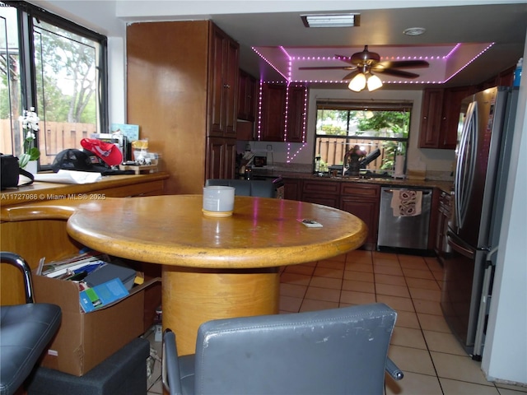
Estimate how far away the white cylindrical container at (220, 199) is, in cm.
146.9
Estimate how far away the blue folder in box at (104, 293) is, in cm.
173.0
